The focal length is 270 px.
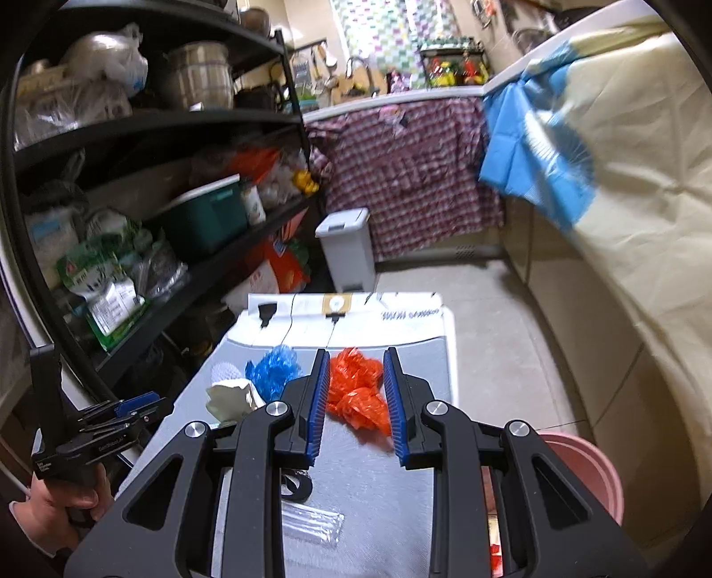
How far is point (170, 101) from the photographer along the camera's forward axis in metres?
0.534

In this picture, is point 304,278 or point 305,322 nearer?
point 305,322

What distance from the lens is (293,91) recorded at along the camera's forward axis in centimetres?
93.8

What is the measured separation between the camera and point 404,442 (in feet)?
0.226

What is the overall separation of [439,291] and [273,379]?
34.75 inches

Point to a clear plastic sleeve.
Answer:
[312, 525]

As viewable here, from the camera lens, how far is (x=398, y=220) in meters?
1.185

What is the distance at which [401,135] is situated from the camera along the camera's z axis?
39.00 inches

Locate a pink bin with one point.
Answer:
[583,472]

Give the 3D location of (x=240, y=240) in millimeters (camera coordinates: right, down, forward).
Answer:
(-309, -135, 676)

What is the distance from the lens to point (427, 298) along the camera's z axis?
51.2 cm

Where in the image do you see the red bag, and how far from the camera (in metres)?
(356,392), 0.310 metres

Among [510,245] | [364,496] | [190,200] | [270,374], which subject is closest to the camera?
[364,496]

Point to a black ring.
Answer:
(298,485)

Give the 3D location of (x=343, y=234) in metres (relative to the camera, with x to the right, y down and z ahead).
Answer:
(-0.049, -0.220, 1.041)

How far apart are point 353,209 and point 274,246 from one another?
1.437ft

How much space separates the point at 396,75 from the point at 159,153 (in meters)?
1.379

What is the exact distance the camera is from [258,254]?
2.837 ft

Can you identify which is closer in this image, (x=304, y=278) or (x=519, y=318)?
(x=519, y=318)

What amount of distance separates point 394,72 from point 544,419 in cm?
182.3

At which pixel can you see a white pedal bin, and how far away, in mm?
(346, 249), 1082 mm

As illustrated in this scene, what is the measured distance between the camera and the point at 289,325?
542 mm
